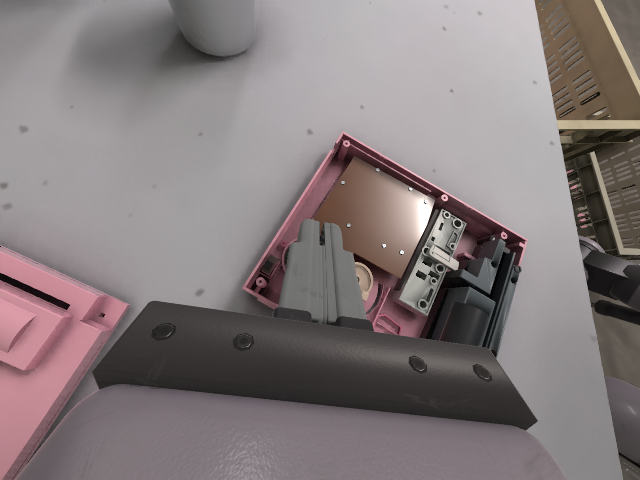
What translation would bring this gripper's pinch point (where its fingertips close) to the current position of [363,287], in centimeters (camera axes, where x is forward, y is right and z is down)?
(1.6, 3.2, 3.2)

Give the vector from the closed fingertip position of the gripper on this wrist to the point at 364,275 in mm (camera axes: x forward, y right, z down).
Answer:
(18, 33, 24)

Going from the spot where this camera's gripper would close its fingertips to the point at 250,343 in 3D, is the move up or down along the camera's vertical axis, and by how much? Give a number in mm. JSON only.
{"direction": "down", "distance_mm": 23}

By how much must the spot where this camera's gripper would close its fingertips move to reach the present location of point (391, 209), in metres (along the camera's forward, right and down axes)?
(0.033, 0.056, -0.024)

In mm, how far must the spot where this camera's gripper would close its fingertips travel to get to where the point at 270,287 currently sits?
48

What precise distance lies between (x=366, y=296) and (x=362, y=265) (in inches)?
0.83

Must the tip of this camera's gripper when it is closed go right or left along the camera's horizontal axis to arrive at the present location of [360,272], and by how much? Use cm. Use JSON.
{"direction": "right", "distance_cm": 3.0}

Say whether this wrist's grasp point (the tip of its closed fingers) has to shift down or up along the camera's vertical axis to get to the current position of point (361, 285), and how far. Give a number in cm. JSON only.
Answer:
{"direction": "down", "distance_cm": 3.1}

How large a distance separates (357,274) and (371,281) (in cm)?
1.1

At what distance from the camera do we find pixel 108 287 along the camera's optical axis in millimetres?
159

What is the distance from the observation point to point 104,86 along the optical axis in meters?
0.191

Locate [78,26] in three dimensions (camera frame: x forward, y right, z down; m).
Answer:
(0.200, -0.195, -0.172)

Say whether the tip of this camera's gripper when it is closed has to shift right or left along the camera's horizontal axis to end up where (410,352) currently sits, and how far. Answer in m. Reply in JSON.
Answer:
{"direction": "right", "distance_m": 0.025}

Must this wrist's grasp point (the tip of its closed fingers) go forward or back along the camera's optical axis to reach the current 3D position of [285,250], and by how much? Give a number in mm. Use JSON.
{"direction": "forward", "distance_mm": 21}

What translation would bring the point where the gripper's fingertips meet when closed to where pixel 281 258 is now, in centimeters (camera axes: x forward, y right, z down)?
(2.4, -2.6, 1.3)

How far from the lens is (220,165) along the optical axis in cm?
18.9

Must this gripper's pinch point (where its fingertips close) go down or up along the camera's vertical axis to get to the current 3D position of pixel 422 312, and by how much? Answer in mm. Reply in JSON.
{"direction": "down", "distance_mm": 49}

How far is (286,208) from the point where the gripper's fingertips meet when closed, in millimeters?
49

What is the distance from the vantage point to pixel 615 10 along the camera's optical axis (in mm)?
1631
